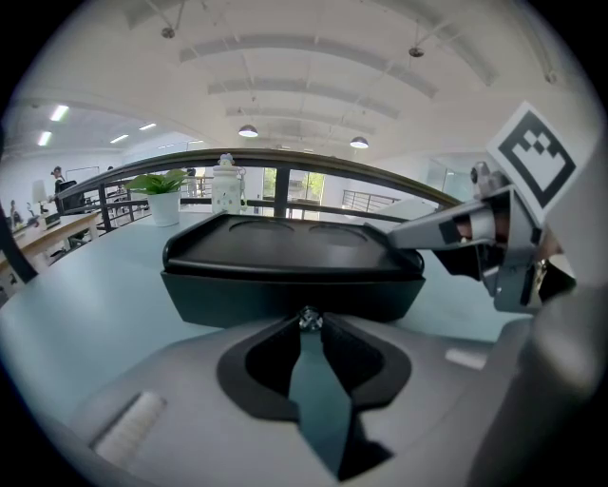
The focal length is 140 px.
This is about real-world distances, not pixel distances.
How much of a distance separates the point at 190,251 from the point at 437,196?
3.888 feet

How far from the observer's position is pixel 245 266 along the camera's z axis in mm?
110

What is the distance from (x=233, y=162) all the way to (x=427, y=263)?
23.38 inches

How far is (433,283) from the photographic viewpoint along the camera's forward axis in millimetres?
231

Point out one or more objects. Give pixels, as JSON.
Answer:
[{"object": "small shiny knob", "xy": [306, 319]}]

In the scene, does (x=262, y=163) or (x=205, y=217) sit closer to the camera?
(x=205, y=217)

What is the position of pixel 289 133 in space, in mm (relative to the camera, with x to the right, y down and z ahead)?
(-748, -4232, 4782)

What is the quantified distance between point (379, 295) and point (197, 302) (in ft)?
0.579

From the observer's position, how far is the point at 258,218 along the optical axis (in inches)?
8.41

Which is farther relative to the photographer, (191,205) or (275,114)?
(275,114)

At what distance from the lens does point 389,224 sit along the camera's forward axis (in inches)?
29.96

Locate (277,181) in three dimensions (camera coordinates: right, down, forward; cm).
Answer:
(-13.7, -27.2, 60.5)

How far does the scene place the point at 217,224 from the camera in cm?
16.3

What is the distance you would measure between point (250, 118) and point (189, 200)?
222.39 inches

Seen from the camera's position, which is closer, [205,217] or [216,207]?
[216,207]

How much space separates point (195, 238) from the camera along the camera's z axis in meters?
0.125

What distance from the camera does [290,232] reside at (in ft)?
0.556

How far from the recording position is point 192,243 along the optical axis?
11.8 centimetres
